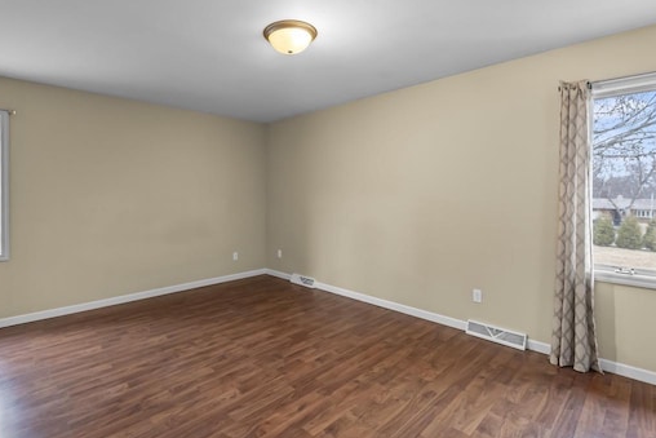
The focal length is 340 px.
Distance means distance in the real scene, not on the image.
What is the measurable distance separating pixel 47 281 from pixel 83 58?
96.5 inches

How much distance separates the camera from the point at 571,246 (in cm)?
294

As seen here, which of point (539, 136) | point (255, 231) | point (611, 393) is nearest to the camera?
point (611, 393)

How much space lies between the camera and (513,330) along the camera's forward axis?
11.1 ft

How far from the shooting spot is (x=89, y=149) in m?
3.72

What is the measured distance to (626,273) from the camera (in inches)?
113

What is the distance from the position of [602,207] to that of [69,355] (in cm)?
466

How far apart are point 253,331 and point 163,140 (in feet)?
9.44

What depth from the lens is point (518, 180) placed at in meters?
3.26

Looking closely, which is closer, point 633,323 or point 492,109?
point 633,323

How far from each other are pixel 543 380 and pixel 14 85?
18.2ft

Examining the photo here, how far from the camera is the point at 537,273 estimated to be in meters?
3.22

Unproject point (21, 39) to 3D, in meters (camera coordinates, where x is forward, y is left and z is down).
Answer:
(2.34, 2.43, -1.42)

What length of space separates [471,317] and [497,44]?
254 centimetres

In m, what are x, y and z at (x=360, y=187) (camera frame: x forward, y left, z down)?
(4.45, -0.40, -0.42)

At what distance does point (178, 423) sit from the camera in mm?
2036

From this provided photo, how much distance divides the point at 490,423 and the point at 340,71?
307 cm

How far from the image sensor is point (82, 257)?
12.3ft

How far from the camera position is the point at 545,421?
2.28 m

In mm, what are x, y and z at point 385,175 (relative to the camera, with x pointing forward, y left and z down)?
(4190, -675, -555)

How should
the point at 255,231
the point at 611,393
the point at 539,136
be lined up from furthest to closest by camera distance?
the point at 255,231, the point at 539,136, the point at 611,393

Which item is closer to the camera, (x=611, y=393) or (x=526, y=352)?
(x=611, y=393)
